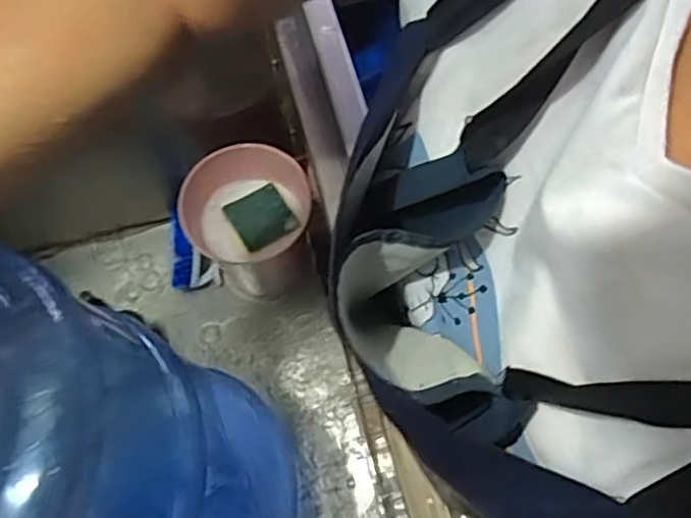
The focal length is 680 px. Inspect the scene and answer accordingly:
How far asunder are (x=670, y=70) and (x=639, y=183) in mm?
32

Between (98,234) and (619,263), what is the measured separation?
0.89 m

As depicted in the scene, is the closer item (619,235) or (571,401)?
(619,235)

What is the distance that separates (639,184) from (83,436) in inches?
11.27

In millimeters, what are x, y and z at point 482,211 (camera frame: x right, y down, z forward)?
(54, -19, 269)

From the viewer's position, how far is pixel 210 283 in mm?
938

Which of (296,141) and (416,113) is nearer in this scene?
(416,113)

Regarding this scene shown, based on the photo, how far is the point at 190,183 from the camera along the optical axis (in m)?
0.81

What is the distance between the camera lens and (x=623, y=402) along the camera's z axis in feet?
0.67

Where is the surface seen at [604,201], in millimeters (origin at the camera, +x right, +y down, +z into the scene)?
(80, -18, 208)

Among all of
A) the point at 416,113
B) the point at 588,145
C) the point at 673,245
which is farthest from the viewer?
the point at 416,113

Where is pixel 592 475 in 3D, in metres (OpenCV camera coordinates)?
(0.083, 0.072, 0.226)

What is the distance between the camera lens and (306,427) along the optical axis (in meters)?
0.87

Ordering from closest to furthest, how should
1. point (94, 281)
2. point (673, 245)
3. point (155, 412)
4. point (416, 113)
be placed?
point (673, 245), point (416, 113), point (155, 412), point (94, 281)

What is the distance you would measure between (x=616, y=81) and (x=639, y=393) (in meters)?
0.09

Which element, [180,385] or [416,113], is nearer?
[416,113]

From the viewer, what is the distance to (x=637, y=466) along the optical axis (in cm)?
21.1

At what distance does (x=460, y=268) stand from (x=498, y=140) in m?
0.07

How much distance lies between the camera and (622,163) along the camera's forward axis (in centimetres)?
20.4

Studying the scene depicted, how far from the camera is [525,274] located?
0.26m

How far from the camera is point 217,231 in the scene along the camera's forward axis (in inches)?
33.54

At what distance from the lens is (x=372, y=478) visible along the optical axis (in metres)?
0.84

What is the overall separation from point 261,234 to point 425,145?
0.55 metres
